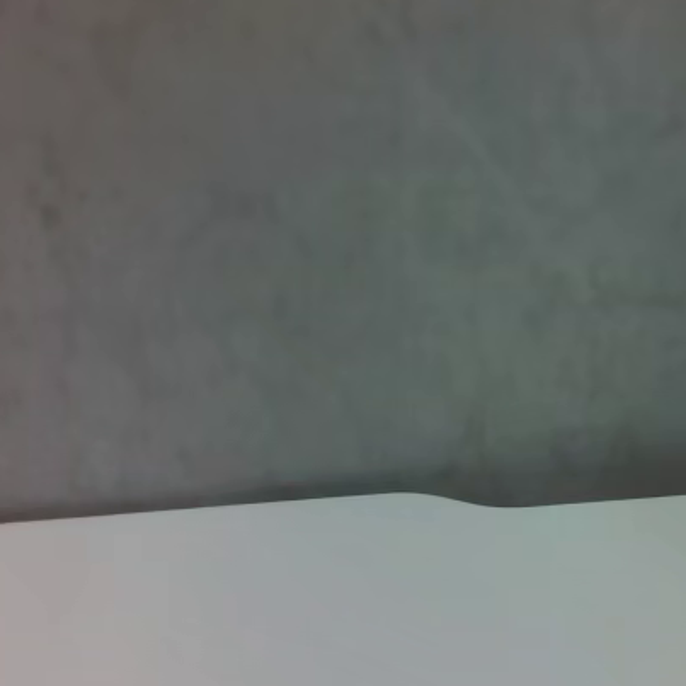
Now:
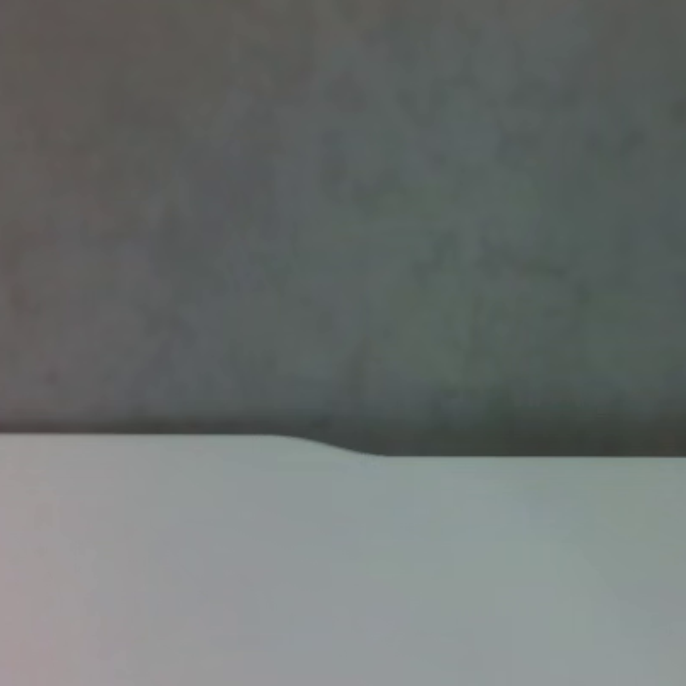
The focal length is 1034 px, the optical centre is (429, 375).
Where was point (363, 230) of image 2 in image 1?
[469, 283]
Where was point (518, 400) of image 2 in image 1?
[641, 433]
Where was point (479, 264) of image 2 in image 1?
[590, 304]
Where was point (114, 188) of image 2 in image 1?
[223, 270]
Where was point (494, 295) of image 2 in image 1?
[609, 332]
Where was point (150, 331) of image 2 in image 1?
[269, 401]
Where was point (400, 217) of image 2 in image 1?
[506, 266]
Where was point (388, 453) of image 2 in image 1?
[512, 496]
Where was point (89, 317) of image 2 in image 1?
[209, 395]
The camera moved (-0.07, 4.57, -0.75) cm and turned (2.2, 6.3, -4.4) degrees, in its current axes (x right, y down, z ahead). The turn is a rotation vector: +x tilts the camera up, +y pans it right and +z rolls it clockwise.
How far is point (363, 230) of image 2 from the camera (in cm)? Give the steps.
Same point in image 1: (469, 283)
Lens distortion: small
Without the rotation = (469, 283) rotated by (-2.2, -6.3, 4.4) degrees = (361, 322)
Shift in y = 322 - 230 = 92 px
Pixels from centre = 322 - 375 = -53 px
Depth = (focal length * move down - pixels from centre * move ahead) / shift = (1034 * 4.57 - (-53) * (-0.75)) / 92 = (4725.38 - 39.75) / 92 = 4685.63 / 92 = 50.9 cm
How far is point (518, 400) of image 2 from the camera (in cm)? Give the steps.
Same point in image 1: (641, 433)
Lens distortion: small
Without the rotation = (641, 433) rotated by (-2.2, -6.3, 4.4) degrees = (519, 483)
Shift in y = 483 - 400 = 83 px
Pixels from centre = 483 - 375 = 108 px
Depth = (focal length * move down - pixels from centre * move ahead) / shift = (1034 * 4.57 - 108 * (-0.75)) / 83 = (4725.38 - (-81)) / 83 = 4806.38 / 83 = 57.9 cm
